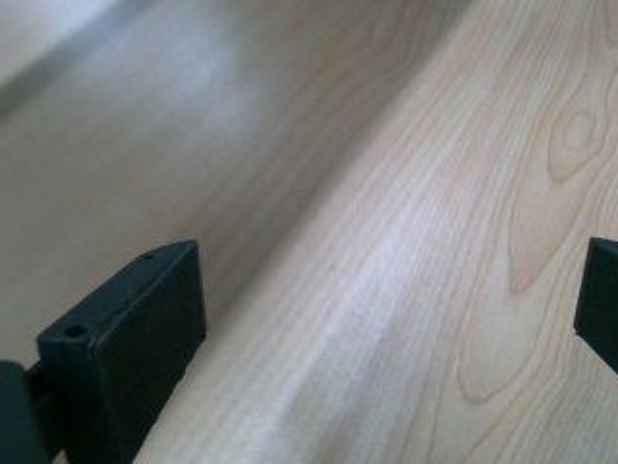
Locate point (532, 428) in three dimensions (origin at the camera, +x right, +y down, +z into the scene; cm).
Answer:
(6.2, 5.4, 11.0)

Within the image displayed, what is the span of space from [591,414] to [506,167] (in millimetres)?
89

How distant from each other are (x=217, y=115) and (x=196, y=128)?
1.2 cm

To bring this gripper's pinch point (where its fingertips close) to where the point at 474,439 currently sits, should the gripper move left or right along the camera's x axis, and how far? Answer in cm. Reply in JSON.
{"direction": "right", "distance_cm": 2.6}

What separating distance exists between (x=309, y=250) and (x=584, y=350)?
94mm

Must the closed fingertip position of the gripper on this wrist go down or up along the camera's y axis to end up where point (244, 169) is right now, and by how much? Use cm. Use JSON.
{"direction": "up", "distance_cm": 3.4}

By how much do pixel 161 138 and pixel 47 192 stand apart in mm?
57

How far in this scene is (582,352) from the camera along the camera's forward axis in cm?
11.7

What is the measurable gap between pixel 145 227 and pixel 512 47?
19.4 cm

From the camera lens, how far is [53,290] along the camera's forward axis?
17.1 centimetres

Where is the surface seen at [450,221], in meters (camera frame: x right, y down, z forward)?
(0.051, -0.004, 0.147)

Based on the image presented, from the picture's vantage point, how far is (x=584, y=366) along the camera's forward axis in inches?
4.52

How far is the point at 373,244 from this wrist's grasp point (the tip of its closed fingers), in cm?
3.8

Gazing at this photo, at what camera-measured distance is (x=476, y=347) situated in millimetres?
123

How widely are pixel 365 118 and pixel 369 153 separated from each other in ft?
0.077

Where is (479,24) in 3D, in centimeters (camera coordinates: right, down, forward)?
(9.2, -11.2, 21.7)

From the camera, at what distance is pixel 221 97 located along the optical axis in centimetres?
21.6

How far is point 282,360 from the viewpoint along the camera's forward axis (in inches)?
5.28

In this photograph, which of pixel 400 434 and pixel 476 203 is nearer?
pixel 400 434

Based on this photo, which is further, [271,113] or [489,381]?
[271,113]

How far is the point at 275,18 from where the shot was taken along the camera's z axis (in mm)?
249

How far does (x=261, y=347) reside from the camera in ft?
0.453

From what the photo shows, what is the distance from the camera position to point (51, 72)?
25.5 centimetres

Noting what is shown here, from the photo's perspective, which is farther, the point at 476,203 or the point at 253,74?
the point at 253,74

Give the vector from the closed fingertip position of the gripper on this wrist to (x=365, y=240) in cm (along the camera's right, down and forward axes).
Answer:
(0.1, -0.3, 3.9)

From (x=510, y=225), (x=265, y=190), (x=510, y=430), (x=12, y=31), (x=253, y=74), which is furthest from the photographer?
(x=12, y=31)

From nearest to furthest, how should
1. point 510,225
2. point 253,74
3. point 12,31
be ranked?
1. point 510,225
2. point 253,74
3. point 12,31
